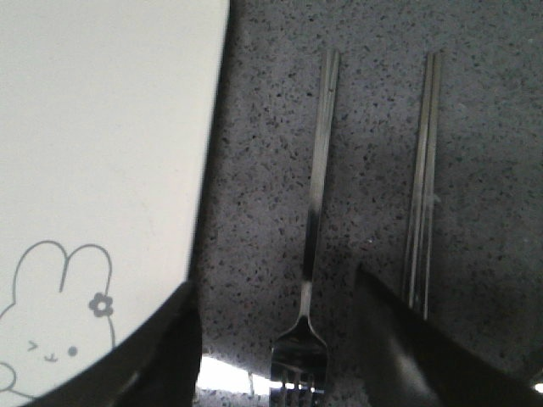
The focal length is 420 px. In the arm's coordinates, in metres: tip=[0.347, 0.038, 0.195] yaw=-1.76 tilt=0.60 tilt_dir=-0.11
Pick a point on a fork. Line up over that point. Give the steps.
Fork: at (299, 351)
Going straight down, the gripper lands at: (288, 302)
Offset right in the picture ≈ 0.004 m
Offset up in the picture ≈ -0.020 m
Picture right, in the arm's axes = (cos(yaw), sin(yaw)) = (cos(-1.76), sin(-1.76)) = (-0.188, -0.982)
Picture up, in the arm's axes = (-sin(yaw), cos(yaw)) = (0.982, -0.188)
Move = offset right × picture right + offset up × picture up = 0.004 × (-0.188, -0.982) + (-0.020) × (0.982, -0.188) = (-0.020, 0.000) m
New position = tip + move = (0.347, 0.038) + (-0.020, 0.000) = (0.327, 0.038) m
Distance to move = √((-0.020)² + 0.000²) = 0.02000 m
Lined up to begin with (within 0.02 m)? 0.02000 ≥ 0.02, so no
